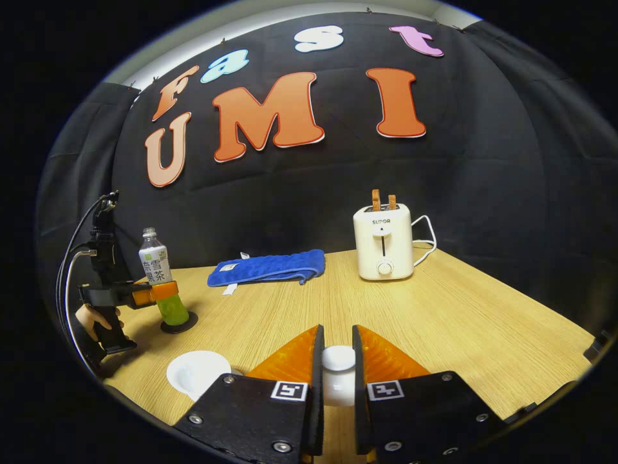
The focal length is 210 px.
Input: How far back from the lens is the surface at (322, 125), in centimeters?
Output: 52.7
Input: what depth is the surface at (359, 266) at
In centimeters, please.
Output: 42.0
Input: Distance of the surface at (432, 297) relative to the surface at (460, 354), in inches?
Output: 5.8
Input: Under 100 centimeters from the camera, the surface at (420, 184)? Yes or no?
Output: Yes.
